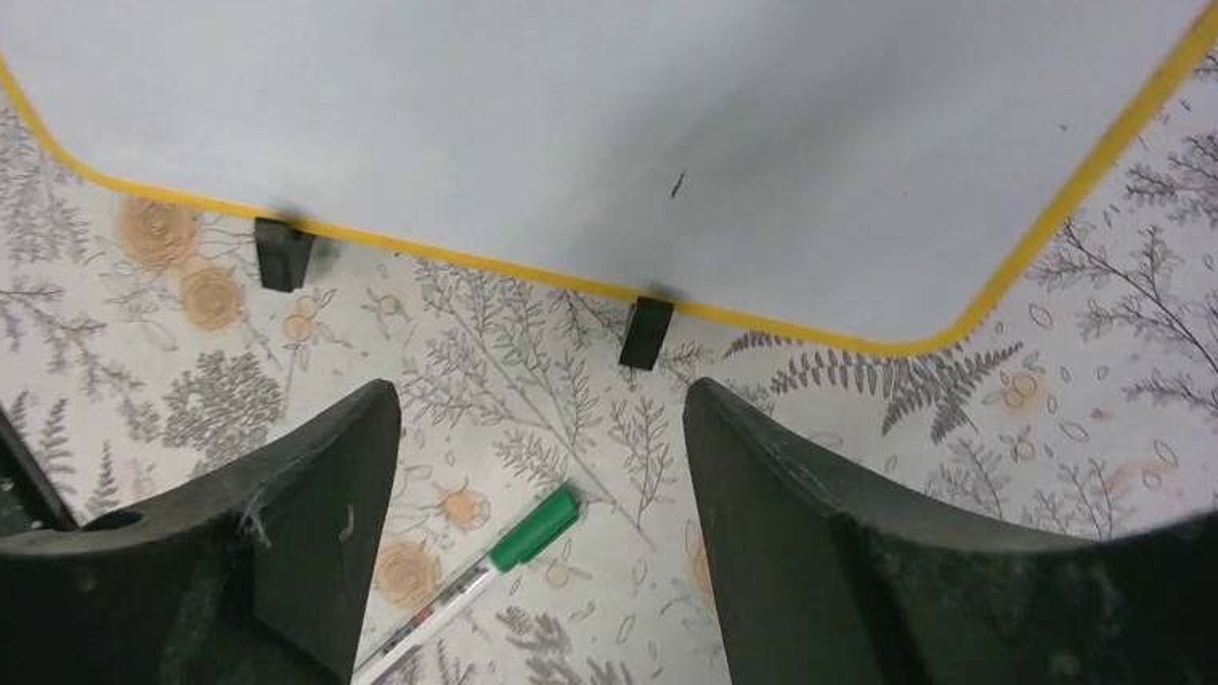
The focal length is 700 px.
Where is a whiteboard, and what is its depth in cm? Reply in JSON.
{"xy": [761, 114], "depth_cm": 18.5}
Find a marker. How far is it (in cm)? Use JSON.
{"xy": [554, 515], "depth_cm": 27.7}
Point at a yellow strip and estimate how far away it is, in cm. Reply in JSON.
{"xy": [841, 340], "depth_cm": 24.3}
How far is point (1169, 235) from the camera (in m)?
0.26
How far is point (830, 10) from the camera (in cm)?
16.0
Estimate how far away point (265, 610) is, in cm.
8.0
